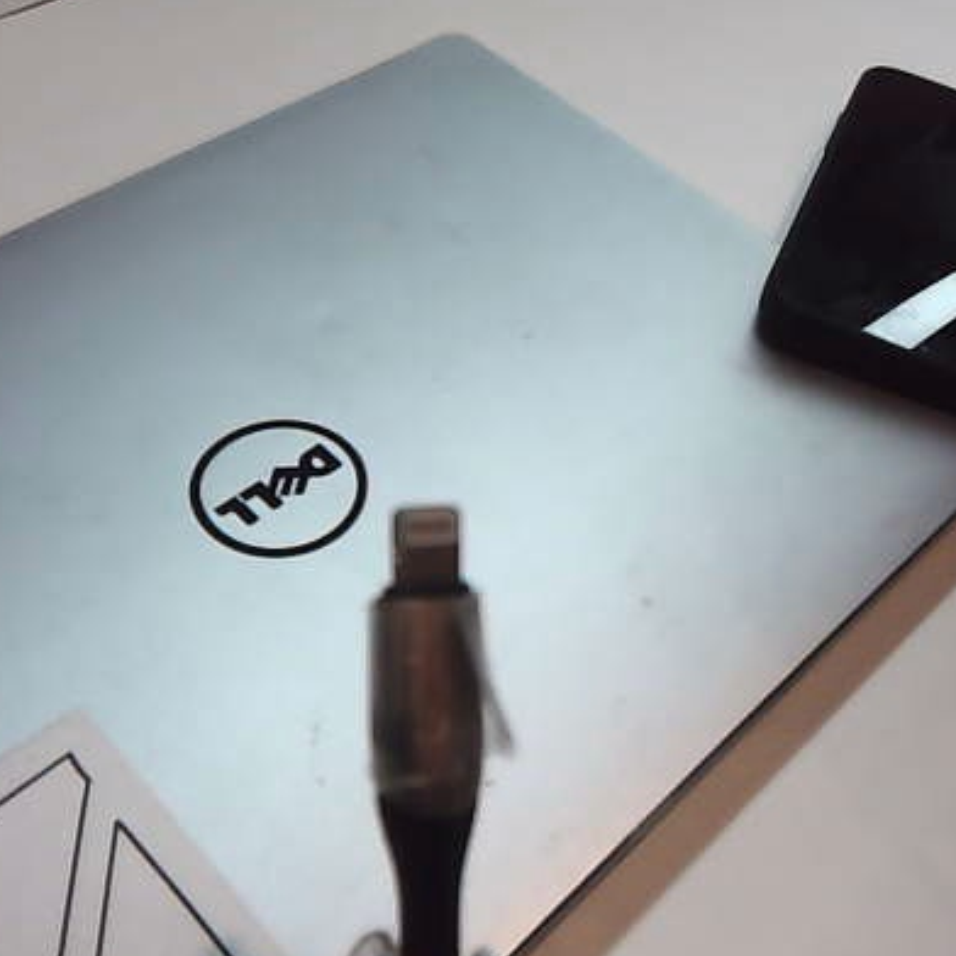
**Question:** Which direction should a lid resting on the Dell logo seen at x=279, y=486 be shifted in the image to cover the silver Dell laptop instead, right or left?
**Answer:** left

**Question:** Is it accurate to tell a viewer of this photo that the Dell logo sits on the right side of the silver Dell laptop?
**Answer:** yes

